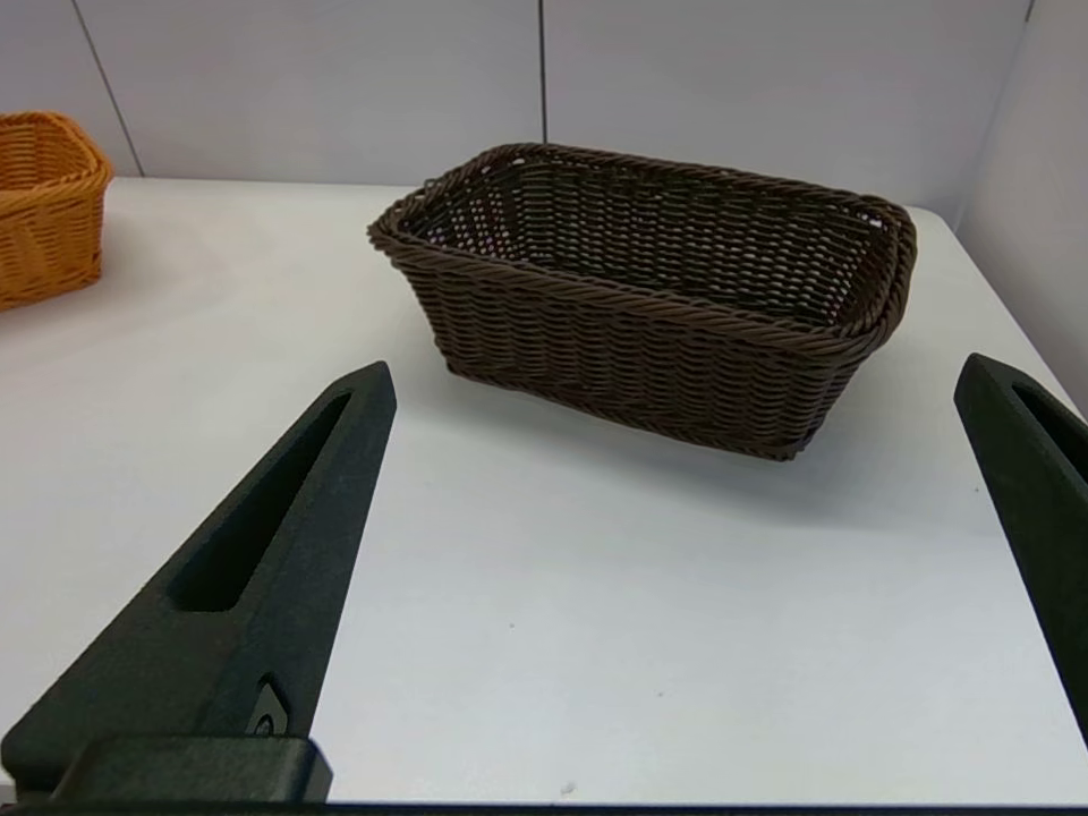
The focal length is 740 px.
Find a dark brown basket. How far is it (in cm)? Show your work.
Pixel: (657, 324)
Endpoints: (371, 236), (884, 340)
Span in the image = √((884 − 371)² + (340 − 236)²) = 523 px
True span ≈ 26.4 cm
Distance = focal length × true span ÷ span in the image = 740 × 26.4 ÷ 523 = 37.4 cm
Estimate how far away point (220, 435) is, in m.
0.40
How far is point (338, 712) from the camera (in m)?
0.28
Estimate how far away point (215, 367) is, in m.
0.45
